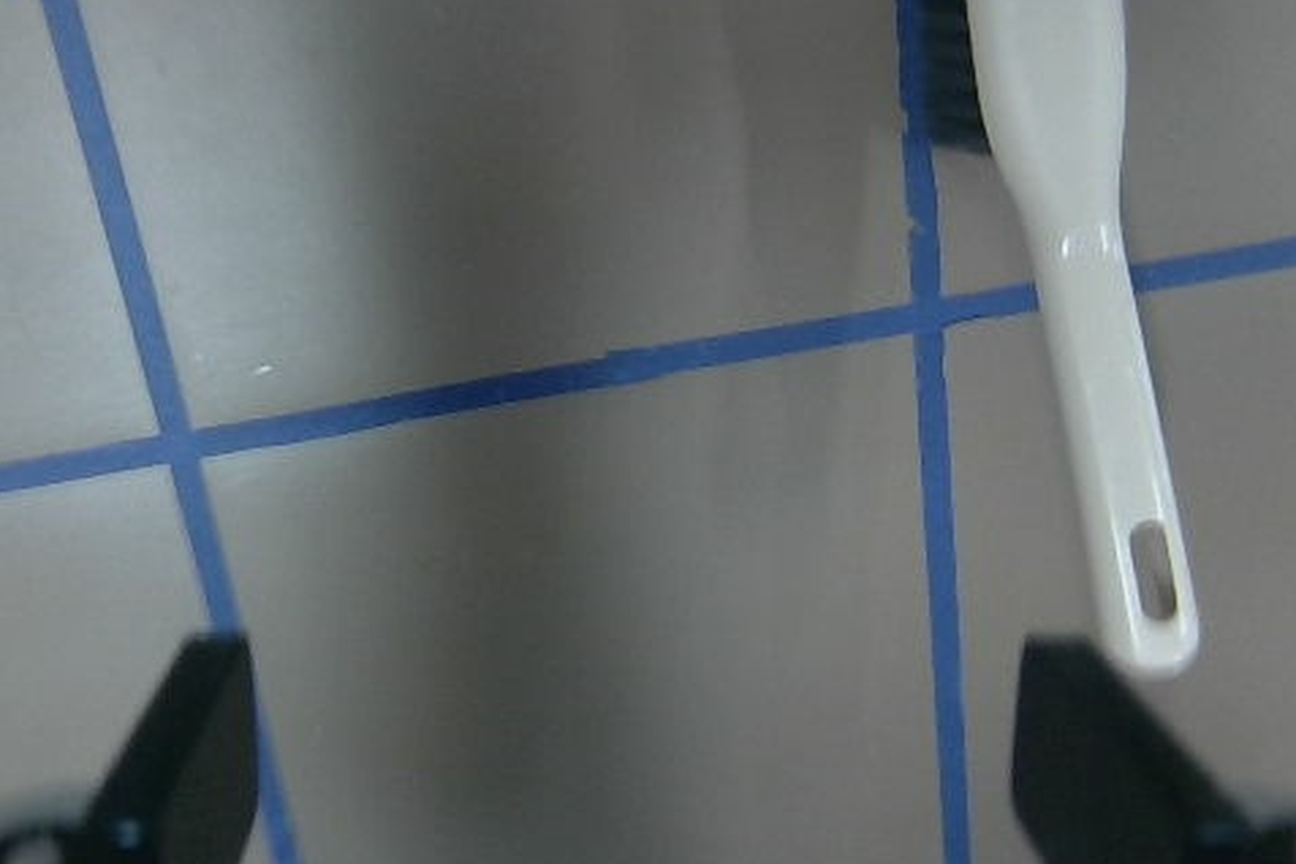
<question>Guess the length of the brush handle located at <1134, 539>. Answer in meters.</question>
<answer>Roughly 0.122 m.</answer>
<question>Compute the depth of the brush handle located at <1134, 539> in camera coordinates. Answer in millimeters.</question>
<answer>Roughly 339 mm.</answer>
